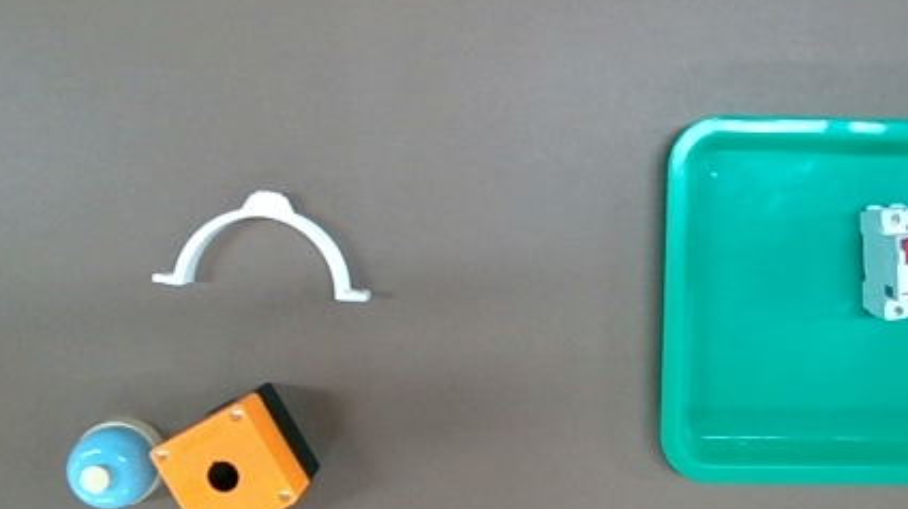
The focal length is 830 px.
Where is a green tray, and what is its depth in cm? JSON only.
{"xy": [789, 386], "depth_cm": 62.2}
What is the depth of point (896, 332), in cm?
61.9
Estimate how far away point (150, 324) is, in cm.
60.5
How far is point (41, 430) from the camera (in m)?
0.611
